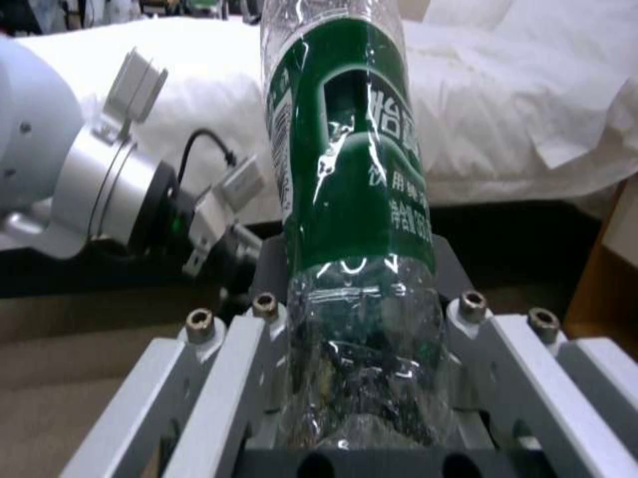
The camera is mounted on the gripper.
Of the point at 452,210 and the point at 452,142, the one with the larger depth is the point at 452,210.
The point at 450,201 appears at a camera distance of 77 centimetres.
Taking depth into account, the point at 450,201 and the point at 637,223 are 44 centimetres apart.
